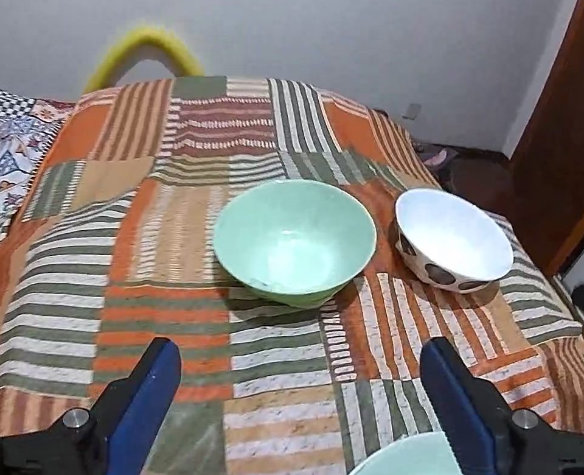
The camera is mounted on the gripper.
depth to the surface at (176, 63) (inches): 51.0
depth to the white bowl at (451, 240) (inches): 16.3
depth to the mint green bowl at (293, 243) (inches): 14.9
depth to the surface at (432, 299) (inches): 14.3
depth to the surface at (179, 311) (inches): 12.4
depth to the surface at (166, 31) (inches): 47.6
